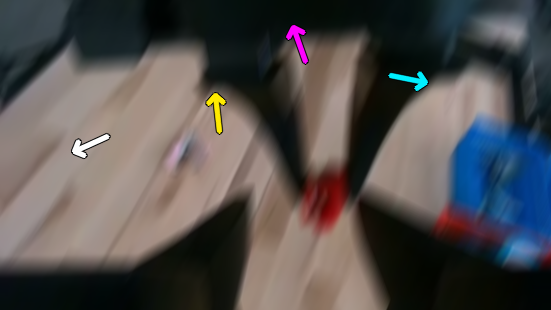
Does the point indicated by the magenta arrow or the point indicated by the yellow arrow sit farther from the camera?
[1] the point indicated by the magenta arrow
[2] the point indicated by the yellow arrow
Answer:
2
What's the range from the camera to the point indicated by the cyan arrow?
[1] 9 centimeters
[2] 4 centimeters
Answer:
1
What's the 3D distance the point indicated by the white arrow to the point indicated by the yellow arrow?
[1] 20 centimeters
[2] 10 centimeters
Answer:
1
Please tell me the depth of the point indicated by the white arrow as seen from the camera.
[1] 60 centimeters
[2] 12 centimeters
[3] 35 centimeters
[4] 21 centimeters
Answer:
3
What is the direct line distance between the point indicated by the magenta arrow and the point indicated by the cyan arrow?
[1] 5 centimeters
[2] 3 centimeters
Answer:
1
